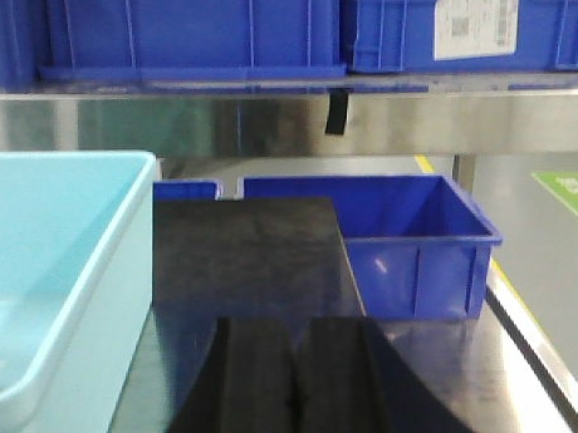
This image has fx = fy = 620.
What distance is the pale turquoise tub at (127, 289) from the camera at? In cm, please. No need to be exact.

34 centimeters

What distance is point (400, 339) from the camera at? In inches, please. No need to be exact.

43 inches

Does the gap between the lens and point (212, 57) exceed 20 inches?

yep

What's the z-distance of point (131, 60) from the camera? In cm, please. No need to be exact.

70 centimeters

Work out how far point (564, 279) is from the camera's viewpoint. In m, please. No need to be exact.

2.12 meters

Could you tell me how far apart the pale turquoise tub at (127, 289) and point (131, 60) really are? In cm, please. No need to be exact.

43 centimeters

